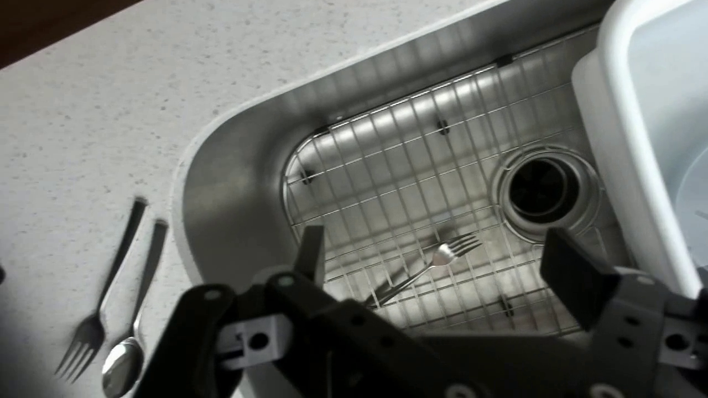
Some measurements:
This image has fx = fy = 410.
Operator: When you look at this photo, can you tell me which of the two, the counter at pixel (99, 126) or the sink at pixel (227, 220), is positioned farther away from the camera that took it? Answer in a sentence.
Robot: When the counter at pixel (99, 126) and the sink at pixel (227, 220) are compared by camera distance, the farther is the sink.
